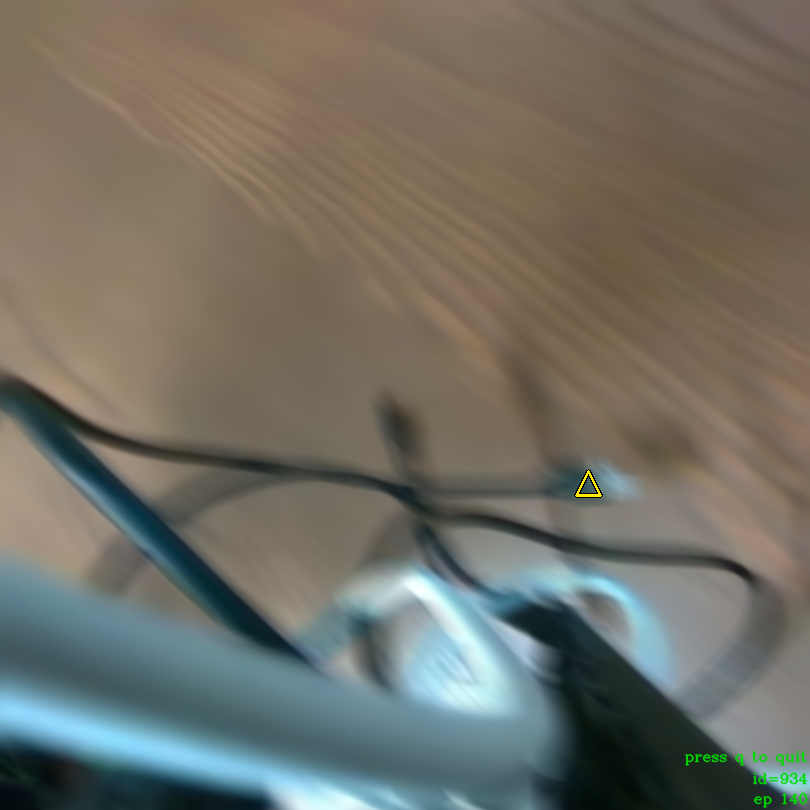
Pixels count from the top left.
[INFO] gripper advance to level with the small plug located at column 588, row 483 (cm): 23
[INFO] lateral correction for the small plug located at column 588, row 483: right
